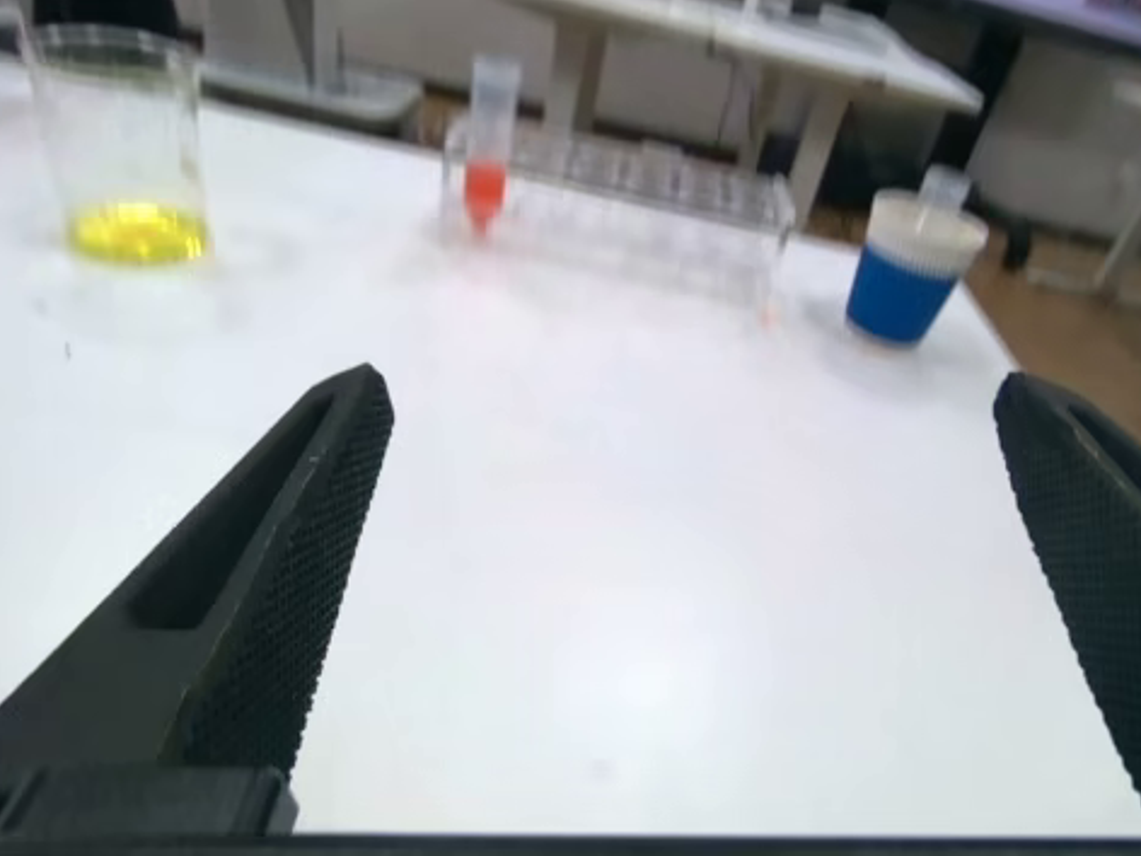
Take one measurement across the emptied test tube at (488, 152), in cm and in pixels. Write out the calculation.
Real span ≈ 11.4 cm
Edges: (482, 233), (497, 60)
Span in pixels = √((497 − 482)² + (233 − 60)²) = 174 px
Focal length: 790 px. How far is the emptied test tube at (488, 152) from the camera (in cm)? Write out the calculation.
Distance = focal length × real span ÷ span in pixels = 790 × 11.4 ÷ 174 = 51.8 cm
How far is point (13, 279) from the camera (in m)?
0.413
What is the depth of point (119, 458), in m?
0.328
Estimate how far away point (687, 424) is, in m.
0.435
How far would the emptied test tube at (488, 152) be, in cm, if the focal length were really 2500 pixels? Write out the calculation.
Distance = focal length × real span ÷ span in pixels = 2500 × 11.4 ÷ 174 = 163.8 cm
